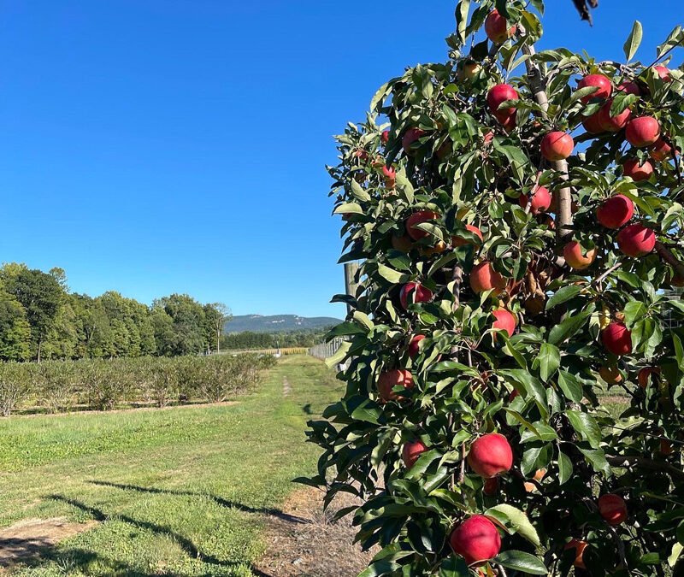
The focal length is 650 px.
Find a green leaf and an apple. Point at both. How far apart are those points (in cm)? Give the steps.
Green leaf: pixel (515, 521), depth ≈ 96.9 cm
Apple: pixel (475, 539), depth ≈ 93.4 cm
Offset in the image plane ≈ 6.7 cm
Depth offset = 96.9 - 93.4 = 3.5 cm
Straight-line distance = sqrt(offset in the image plane^2 + depth offset^2) = sqrt(6.7^2 + 3.5^2) = 7.6 cm
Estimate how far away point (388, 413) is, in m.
1.03
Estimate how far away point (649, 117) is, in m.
1.09
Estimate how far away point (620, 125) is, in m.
1.11
